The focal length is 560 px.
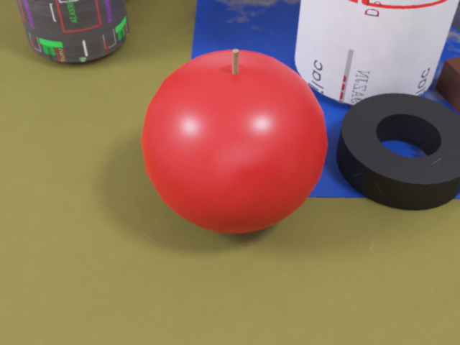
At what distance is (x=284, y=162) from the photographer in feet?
0.70

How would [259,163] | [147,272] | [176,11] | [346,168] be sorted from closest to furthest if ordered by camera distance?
[259,163], [147,272], [346,168], [176,11]

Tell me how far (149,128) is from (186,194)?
0.03m

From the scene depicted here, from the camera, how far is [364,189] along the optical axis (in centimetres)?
27.2

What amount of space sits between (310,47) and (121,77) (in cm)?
11.6

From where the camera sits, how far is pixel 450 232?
10.24 inches

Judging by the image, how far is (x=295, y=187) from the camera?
22.0cm

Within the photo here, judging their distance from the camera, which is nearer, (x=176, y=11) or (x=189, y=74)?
(x=189, y=74)

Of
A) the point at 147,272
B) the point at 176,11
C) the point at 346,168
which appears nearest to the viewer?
the point at 147,272

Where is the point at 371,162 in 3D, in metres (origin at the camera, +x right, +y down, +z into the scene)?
(0.067, -0.005, 0.264)

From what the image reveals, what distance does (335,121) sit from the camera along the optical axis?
31.3 cm

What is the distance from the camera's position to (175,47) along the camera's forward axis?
362 millimetres

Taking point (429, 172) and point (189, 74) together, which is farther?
point (429, 172)

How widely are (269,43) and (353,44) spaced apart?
0.291ft

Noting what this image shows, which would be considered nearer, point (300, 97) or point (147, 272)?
point (300, 97)

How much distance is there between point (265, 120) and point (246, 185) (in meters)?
0.03

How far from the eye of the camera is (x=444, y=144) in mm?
272

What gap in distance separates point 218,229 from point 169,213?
43 millimetres

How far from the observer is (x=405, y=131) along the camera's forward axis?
296 mm

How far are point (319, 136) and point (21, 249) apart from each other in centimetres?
14.2

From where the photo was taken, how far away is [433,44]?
0.958 feet

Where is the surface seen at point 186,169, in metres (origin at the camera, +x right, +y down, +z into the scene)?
(-0.017, -0.001, 0.213)

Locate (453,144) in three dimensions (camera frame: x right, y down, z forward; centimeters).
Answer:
(11.0, -1.4, 27.2)
